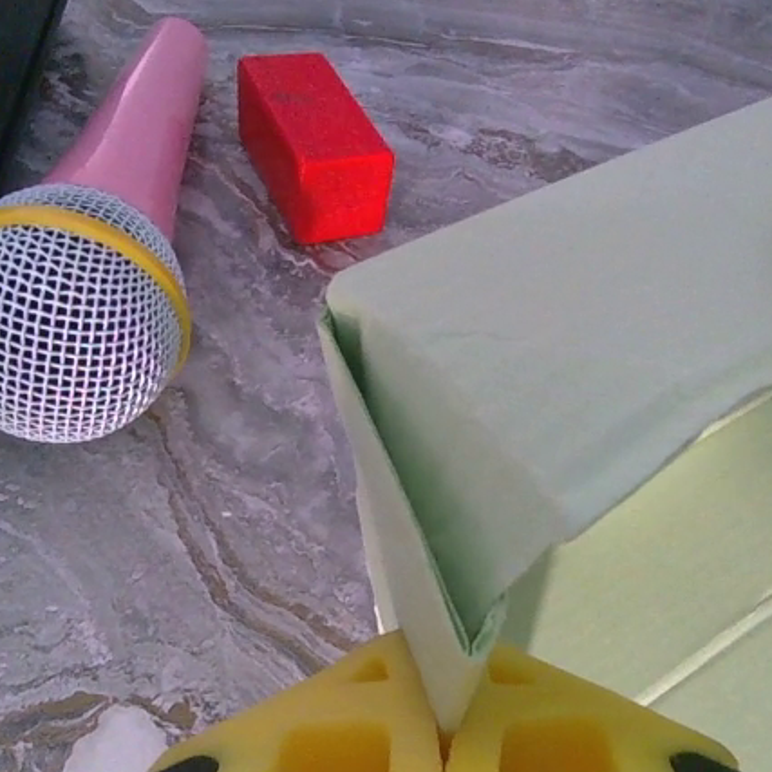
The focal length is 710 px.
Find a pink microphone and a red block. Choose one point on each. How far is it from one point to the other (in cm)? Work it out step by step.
Pink microphone: pixel (56, 324), depth ≈ 13.6 cm
Red block: pixel (322, 161), depth ≈ 20.1 cm
Difference across the image ≈ 6.9 cm
Depth difference = 20.1 − 13.6 = 6.5 cm
Distance = √(difference across the image² + depth difference²) = √(6.9² + 6.5²) = 9.5 cm
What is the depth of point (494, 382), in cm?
6.0
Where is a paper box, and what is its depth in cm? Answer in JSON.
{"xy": [536, 360], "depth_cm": 6.1}
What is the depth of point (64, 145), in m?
0.228
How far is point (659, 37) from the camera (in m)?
0.367
